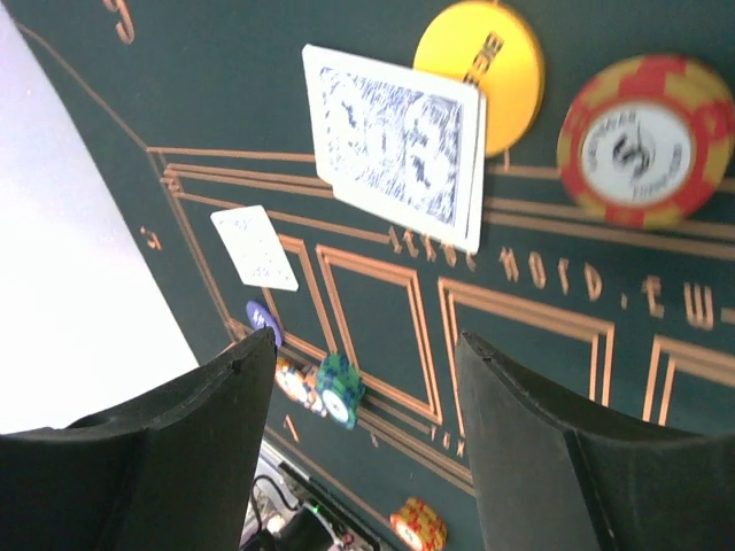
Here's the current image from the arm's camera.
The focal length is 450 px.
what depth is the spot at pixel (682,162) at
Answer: 11 cm
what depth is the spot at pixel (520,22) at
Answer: 13 cm
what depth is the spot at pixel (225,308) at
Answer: 46 cm
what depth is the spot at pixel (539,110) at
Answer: 14 cm
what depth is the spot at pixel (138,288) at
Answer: 64 cm
